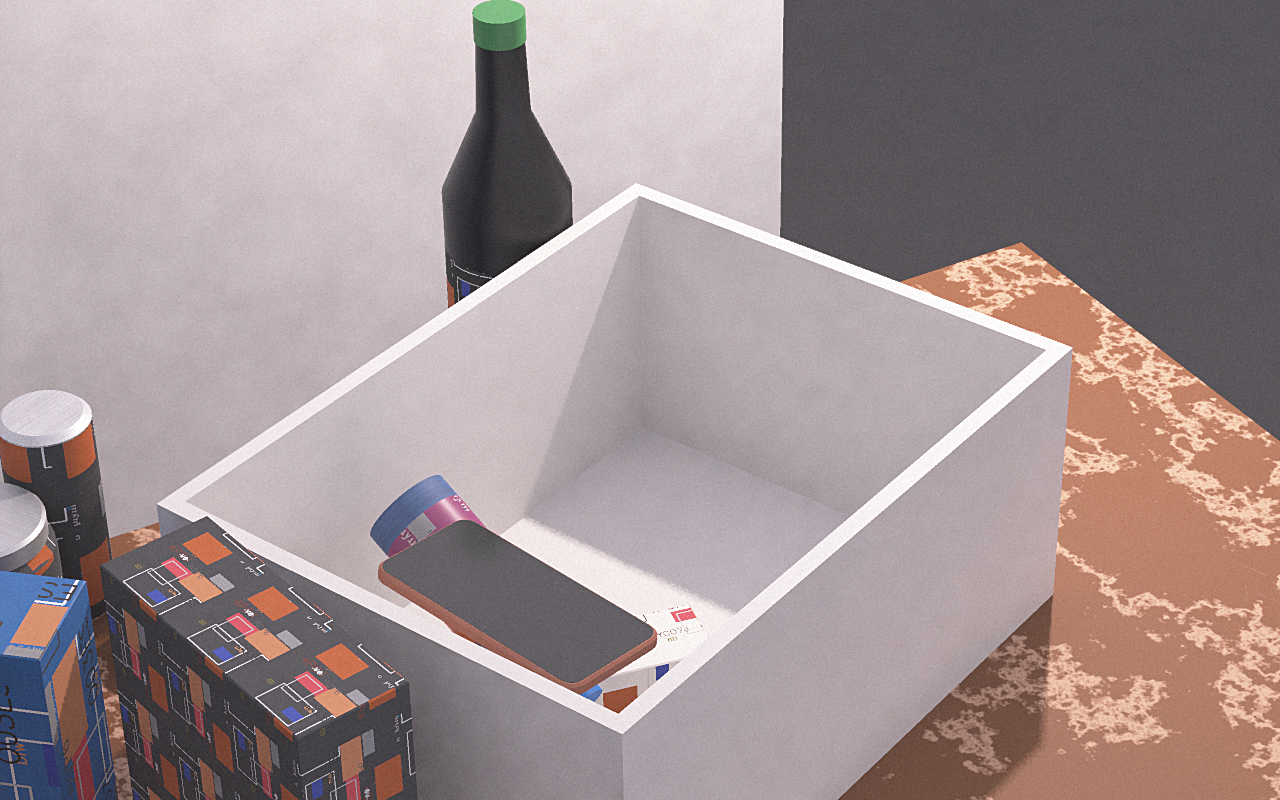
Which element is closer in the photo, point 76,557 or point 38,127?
point 76,557

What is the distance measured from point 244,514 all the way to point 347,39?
608 millimetres

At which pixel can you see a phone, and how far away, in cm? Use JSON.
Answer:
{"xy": [518, 606], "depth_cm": 154.1}

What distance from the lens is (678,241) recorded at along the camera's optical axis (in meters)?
1.788

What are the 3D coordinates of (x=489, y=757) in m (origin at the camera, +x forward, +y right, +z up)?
(1.464, -0.073, -0.173)

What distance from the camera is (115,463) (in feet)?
7.187

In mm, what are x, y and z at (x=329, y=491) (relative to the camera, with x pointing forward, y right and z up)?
(1642, -168, -50)

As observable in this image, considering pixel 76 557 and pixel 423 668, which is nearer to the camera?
pixel 423 668

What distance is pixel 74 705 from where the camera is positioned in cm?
152.7

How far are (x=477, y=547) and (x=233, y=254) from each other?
2.072 ft

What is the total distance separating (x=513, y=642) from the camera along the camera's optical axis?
151.5cm

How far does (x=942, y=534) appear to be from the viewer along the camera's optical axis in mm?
1597

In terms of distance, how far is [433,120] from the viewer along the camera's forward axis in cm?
218.1

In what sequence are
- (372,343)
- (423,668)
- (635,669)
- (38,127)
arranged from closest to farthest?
(423,668)
(635,669)
(38,127)
(372,343)

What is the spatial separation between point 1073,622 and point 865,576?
23.0cm

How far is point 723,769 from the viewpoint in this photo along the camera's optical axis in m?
1.485

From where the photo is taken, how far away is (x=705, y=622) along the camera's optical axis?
1.724 m

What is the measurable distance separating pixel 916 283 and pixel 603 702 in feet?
1.651
